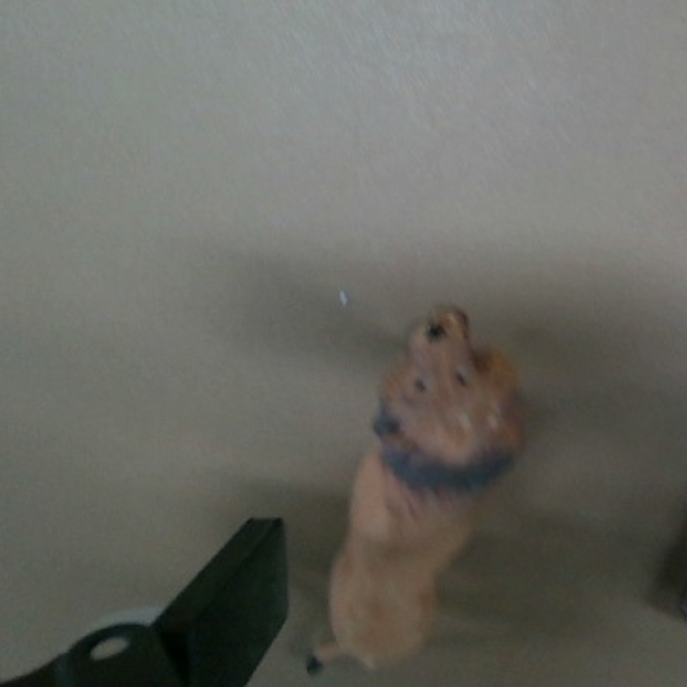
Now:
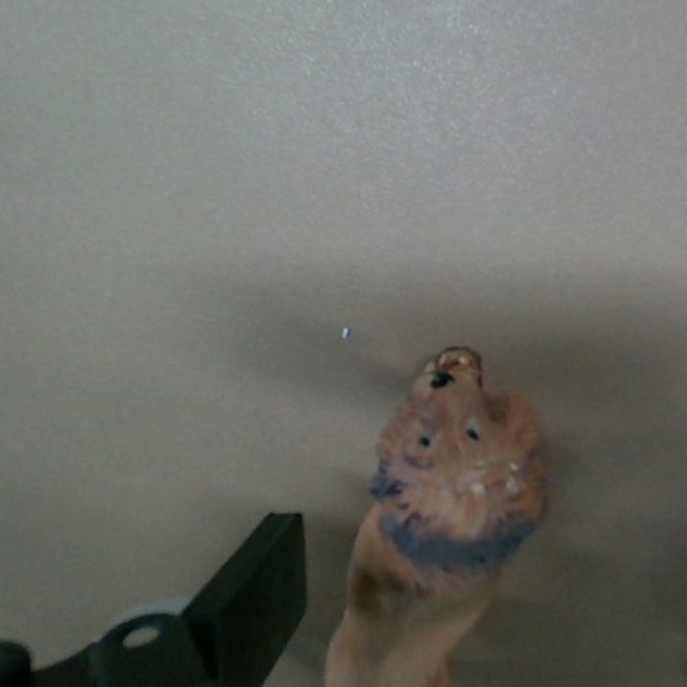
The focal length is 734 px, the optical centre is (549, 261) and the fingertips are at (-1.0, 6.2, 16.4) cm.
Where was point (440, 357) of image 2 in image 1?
[432, 314]
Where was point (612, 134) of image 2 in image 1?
[583, 123]
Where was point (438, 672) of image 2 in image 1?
[428, 590]
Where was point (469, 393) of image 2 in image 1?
[457, 346]
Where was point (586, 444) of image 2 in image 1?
[558, 400]
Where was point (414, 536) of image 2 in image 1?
[411, 463]
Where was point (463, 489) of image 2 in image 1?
[453, 425]
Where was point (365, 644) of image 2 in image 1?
[366, 560]
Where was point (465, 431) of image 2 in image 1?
[454, 377]
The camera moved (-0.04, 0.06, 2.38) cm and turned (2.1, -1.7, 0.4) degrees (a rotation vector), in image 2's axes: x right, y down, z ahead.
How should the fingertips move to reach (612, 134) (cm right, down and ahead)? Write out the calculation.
Same point in image 1: (583, 123)
Lens distortion: small
With the camera's turn undone = (583, 123) rotated by (-2.1, 1.7, -0.4) degrees = (604, 150)
Parallax in y = 150 - 134 = 16 px
Pixels from centre = 150 - 261 = -111 px
Depth = (focal length × move down - pixels from centre × move ahead) / parallax = (734 × 0.06 - (-111) × 2.38) / 16 = (44.04 - (-264.18)) / 16 = 308.22 / 16 = 19.3 cm
Right of the camera = (x - centre x) × depth / focal length = (612 - 549) × 19.3 / 734 = 1.7 cm
Down from the camera = (y - centre y) × depth / focal length = (134 - 261) × 19.3 / 734 = -3.3 cm
Offset = (right, down, depth) - fingertips = (1.7, -3.3, 19.3) - (-1.0, 6.2, 16.4) = (2.7, -9.5, 2.9) cm
Would closing now pinch that exact spot? no
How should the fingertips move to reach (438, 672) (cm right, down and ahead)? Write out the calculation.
Same point in image 1: (428, 590)
Lens distortion: small
With the camera's turn undone = (428, 590) rotated by (-2.1, 1.7, -0.4) degrees = (451, 622)
Parallax in y = 622 - 672 = -50 px
Pixels from centre = 622 - 261 = 361 px
Depth = (focal length × move down - pixels from centre × move ahead) / parallax = (734 × 0.06 - 361 × 2.38) / (-50) = (44.04 - 859.18) / (-50) = -815.14 / (-50) = 16.3 cm
Right of the camera = (x - centre x) × depth / focal length = (438 - 549) × 16.3 / 734 = -2.5 cm
Down from the camera = (y - centre y) × depth / focal length = (672 - 261) × 16.3 / 734 = 9.1 cm
Offset = (right, down, depth) - fingertips = (-2.5, 9.1, 16.3) - (-1.0, 6.2, 16.4) = (-1.5, 2.9, -0.1) cm
Would closing now pinch that exact spot? no
